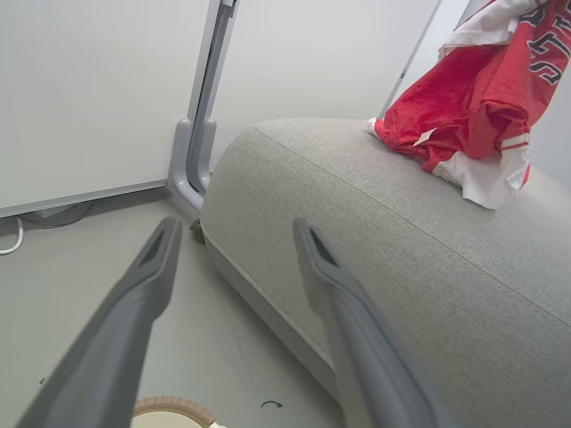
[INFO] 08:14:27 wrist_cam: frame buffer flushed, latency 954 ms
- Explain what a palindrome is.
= A palindrome is a word or phrase that reads the same forwards and backwards.
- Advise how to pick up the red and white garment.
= Pinch a loose fold and lift gently.
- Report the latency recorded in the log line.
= The recorded latency is 954 ms.
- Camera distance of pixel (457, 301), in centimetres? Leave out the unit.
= 31.2
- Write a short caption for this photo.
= Red and white jersey draped on grey upholstery
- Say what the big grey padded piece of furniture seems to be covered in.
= It seems to be covered in woven grey fabric.
